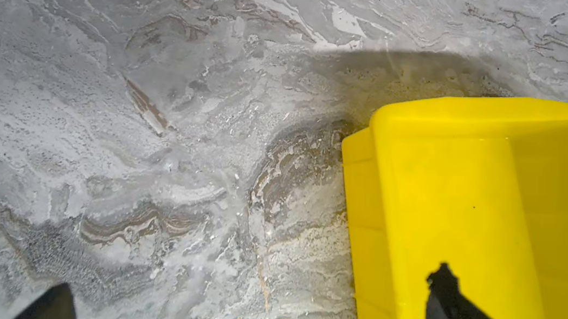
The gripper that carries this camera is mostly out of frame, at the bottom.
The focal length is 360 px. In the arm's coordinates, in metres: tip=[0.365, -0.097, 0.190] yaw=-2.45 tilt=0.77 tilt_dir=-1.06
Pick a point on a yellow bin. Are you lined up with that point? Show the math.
Yellow bin: pixel (480, 181)
Where the gripper would land if it went straight down: (212, 254)
Gap right in the picture ≈ 0.227 m
Gap up in the picture ≈ 0.052 m
Picture right, in the arm's axes = (cos(yaw), sin(yaw)) = (cos(-2.45), sin(-2.45)) = (-0.770, -0.638)
Picture up, in the arm's axes = (-sin(yaw), cos(yaw)) = (0.638, -0.770)
Move = gap right × picture right + gap up × picture up = 0.227 × (-0.770, -0.638) + 0.052 × (0.638, -0.770) = (-0.142, -0.185) m
Goal = tip + move = (0.365, -0.097) + (-0.142, -0.185) = (0.223, -0.282) m
Distance to move = √((-0.142)² + (-0.185)²) = 0.233 m
Lined up (within 0.02 m)? 0.233 ≥ 0.02, so no
